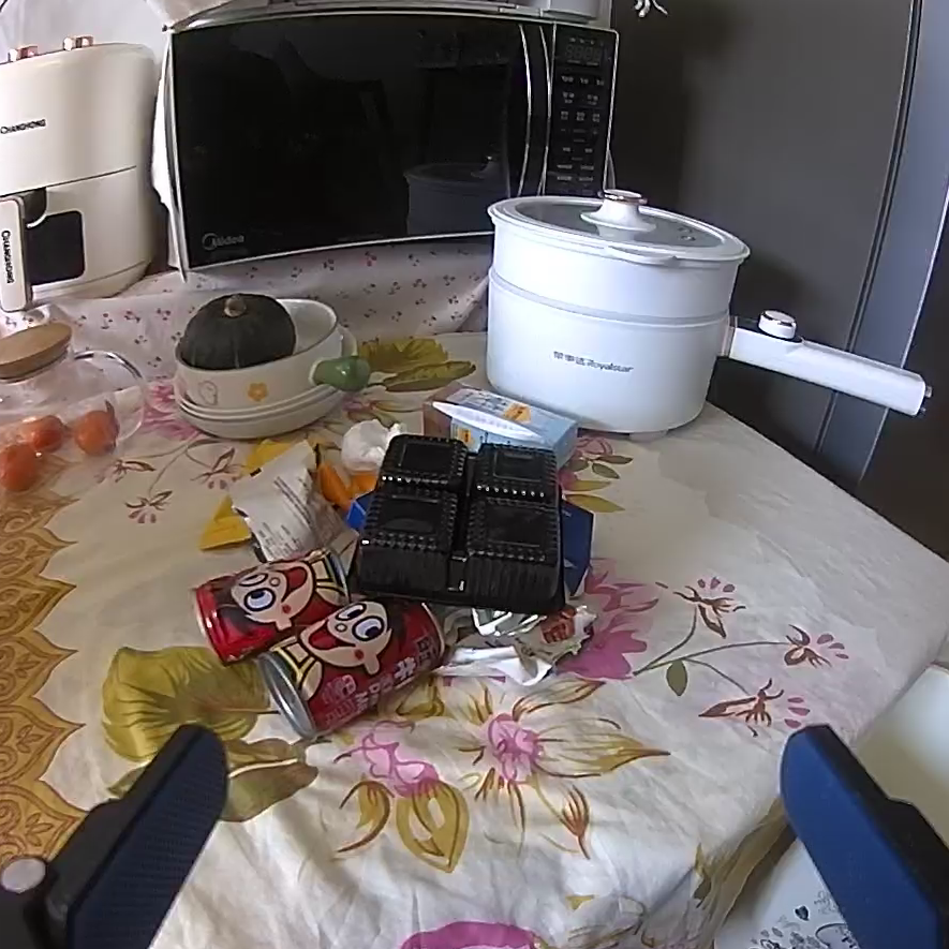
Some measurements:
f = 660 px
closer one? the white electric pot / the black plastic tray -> The black plastic tray
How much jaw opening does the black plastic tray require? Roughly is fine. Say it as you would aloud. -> Four inches
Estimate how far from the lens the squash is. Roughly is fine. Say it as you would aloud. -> Nineteen inches
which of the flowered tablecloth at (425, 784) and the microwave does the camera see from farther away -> The microwave
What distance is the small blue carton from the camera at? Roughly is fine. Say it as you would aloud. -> Twenty inches
